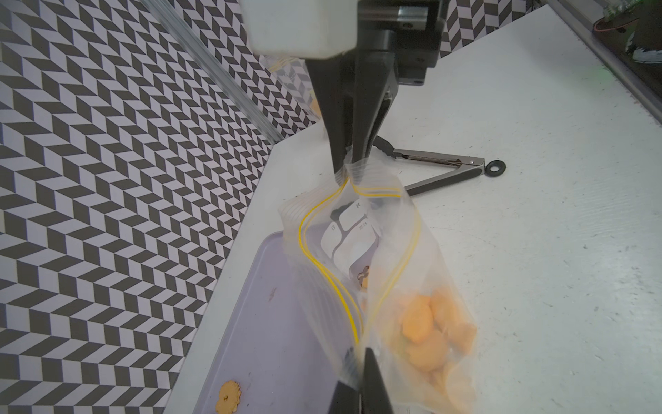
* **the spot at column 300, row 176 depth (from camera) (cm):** 54.1
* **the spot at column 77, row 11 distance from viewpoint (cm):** 41.5
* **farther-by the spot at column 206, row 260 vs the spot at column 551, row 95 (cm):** 22.1
